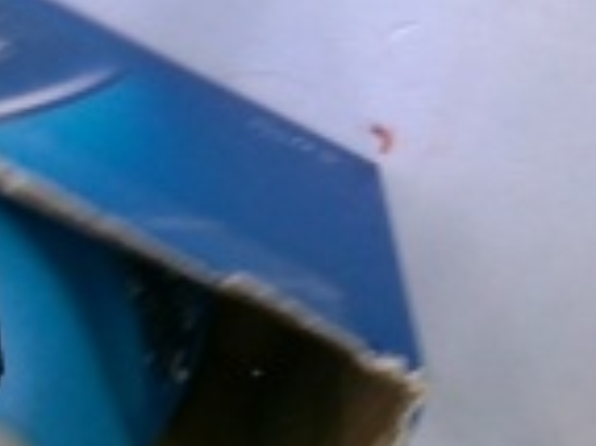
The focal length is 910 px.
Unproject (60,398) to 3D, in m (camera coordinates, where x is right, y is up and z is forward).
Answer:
(-0.046, -0.034, 0.179)

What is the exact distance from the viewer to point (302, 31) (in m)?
0.32

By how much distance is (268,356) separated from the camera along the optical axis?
1.133 feet

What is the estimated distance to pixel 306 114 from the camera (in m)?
0.33

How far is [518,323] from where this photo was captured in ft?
1.18

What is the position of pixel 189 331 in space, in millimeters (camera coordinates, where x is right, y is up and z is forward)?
(-28, -28, 240)

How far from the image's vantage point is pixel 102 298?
195 mm

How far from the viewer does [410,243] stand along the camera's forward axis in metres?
0.35

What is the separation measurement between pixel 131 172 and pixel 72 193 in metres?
0.03

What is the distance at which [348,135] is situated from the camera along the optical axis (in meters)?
0.33

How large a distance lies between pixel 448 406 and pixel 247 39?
0.17 m

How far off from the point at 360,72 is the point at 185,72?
0.206 ft

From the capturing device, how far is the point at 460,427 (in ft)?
1.23

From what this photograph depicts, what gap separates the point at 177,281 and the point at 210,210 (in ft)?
0.13

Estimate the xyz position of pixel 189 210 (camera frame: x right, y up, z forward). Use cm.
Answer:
(-2.3, 0.3, 19.3)

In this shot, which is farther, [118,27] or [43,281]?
[118,27]

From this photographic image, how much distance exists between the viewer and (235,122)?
288 mm

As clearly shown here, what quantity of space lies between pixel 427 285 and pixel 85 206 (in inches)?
8.16

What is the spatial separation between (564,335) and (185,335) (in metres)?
0.18
